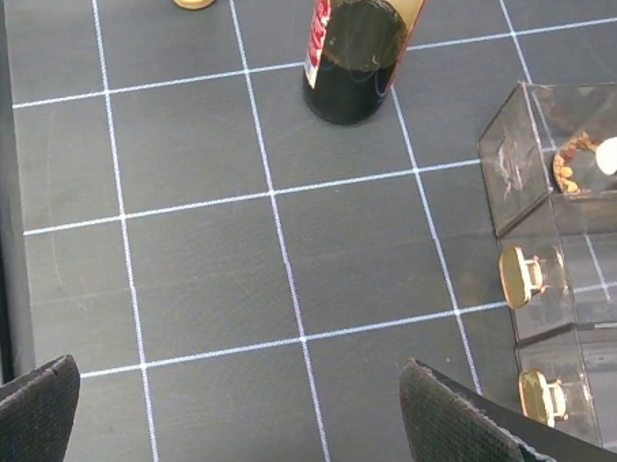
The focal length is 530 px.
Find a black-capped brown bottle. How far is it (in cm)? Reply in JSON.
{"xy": [363, 25], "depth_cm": 30.6}
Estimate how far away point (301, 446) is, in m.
0.343
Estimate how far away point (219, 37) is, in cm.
41.7
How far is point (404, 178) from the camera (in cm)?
38.9
